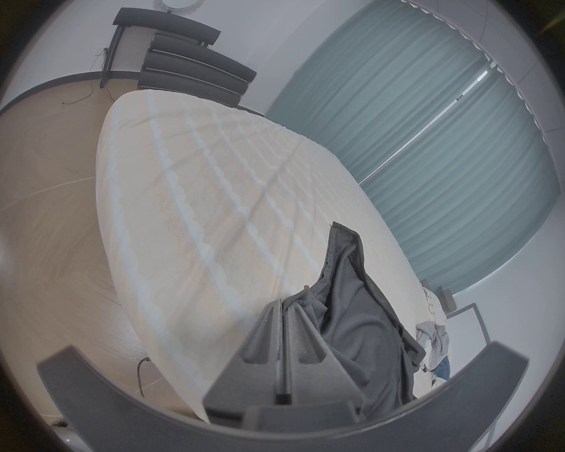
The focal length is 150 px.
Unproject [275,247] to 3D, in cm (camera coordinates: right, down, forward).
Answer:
(-0.9, 3.2, 22.1)

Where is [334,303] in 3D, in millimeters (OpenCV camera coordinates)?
(80, 120, 212)

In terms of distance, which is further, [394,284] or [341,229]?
[394,284]

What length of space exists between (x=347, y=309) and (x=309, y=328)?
215 millimetres

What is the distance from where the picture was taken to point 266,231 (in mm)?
226

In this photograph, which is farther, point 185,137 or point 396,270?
point 396,270

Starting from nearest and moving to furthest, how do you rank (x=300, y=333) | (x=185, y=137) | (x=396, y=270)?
(x=300, y=333)
(x=185, y=137)
(x=396, y=270)

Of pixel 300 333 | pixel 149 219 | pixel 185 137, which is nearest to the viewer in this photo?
pixel 300 333

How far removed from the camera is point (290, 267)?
8.58 inches

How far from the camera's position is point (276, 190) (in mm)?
300

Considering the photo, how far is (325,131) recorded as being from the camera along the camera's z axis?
5.038 feet

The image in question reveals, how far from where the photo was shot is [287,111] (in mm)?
1732

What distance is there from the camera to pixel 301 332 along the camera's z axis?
6.6cm

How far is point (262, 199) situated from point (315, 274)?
15.4 centimetres

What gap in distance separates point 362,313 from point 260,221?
0.899ft

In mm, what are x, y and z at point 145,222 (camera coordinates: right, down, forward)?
(-142, -4, 126)

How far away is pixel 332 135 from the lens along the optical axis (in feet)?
4.941

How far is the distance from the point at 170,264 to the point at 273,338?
12.2 centimetres

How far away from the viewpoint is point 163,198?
0.492ft

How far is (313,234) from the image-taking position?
0.300m

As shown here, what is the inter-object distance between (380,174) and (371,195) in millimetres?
234

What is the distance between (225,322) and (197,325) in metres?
0.027

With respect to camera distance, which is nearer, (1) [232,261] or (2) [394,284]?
(1) [232,261]
